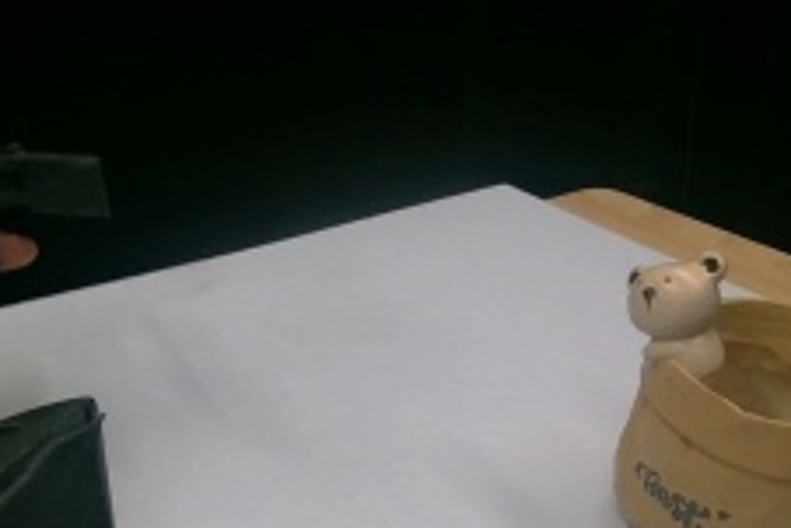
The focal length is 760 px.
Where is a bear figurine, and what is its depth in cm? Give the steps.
Position in the image: (673, 298)
Opposite edges: (631, 314), (715, 314)
Size in pixels = 715 − 631 = 84 px
Actual size ≈ 2.5 cm
Depth = focal length × actual size ÷ size in pixels = 760 × 2.5 ÷ 84 = 22.6 cm
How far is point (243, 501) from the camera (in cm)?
30.6
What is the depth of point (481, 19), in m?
1.142
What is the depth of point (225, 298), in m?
0.465
